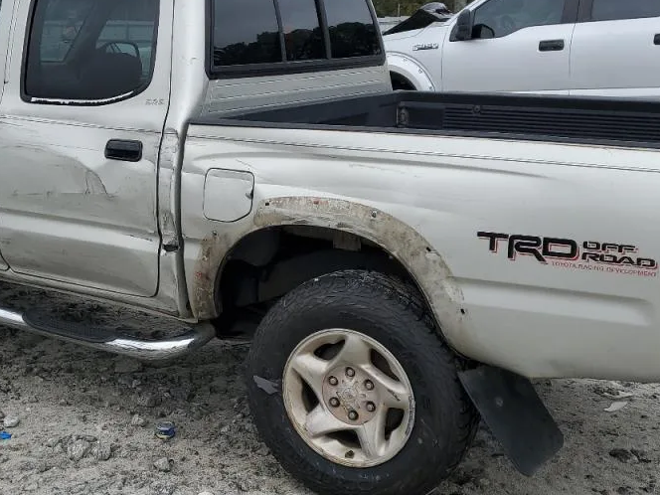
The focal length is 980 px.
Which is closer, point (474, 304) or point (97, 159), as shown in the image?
point (474, 304)

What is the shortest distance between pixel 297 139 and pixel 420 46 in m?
6.38

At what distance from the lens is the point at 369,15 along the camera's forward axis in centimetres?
491

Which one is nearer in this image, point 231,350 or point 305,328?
point 305,328

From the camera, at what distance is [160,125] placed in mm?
3608

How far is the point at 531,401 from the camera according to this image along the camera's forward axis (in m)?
3.42

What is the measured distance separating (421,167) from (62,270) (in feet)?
5.57

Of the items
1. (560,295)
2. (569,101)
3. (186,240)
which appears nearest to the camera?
(560,295)

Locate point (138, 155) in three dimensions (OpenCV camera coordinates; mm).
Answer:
(-716, -344, 3625)

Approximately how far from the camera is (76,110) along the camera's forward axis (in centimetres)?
384

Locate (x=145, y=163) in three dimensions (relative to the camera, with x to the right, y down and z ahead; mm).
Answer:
(-688, -314, 3620)

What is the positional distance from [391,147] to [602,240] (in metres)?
0.72

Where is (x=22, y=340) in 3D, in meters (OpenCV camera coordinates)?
(-1.62, 0.49, 5.07)

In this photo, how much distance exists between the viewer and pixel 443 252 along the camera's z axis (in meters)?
3.09

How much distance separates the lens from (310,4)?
443cm

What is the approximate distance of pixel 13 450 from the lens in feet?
12.7

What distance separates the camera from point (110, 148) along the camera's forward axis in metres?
3.68

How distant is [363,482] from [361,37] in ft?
7.59

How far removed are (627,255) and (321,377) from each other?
1.13 m

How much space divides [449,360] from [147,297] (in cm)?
126

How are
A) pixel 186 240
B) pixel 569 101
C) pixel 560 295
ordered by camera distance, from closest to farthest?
pixel 560 295, pixel 186 240, pixel 569 101

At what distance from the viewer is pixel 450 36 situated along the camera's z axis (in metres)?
9.12
